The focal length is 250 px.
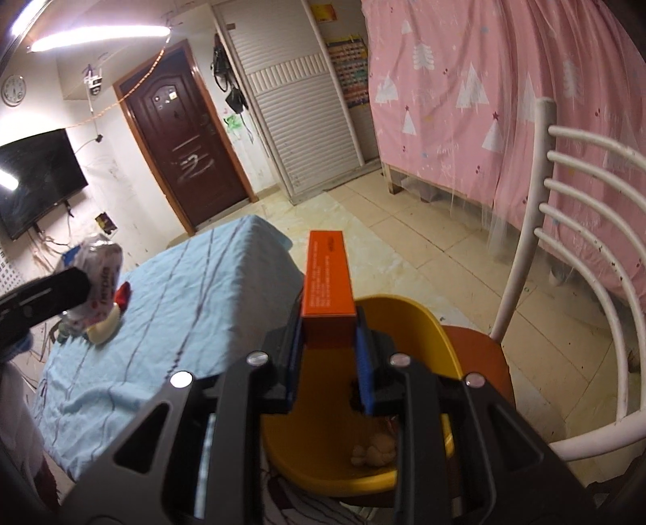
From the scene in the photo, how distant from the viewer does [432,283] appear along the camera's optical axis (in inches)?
42.42

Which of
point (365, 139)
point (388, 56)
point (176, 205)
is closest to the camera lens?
point (388, 56)

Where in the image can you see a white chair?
(565,250)

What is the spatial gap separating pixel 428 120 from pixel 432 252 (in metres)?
0.71

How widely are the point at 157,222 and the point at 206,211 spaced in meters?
0.61

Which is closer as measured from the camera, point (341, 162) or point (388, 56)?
point (388, 56)

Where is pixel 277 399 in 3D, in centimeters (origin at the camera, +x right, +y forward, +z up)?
(-1.5, 6.7, -4.5)

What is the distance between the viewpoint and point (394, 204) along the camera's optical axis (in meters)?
1.70

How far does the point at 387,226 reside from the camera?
4.997 feet

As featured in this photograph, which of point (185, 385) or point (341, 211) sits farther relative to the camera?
point (341, 211)

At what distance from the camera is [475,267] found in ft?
3.44

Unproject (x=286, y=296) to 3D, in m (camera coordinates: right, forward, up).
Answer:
(-0.056, 0.333, -0.057)

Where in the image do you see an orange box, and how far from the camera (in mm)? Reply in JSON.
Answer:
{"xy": [328, 279], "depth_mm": 125}

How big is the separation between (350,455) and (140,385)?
334mm

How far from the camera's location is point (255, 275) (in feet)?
0.87

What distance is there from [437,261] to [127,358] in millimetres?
1254

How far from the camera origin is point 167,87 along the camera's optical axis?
174.1 centimetres

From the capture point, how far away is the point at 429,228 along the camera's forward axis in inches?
54.12

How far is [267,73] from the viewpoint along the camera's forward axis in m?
1.53

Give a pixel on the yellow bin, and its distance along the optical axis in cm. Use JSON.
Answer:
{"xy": [408, 319], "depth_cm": 29.5}
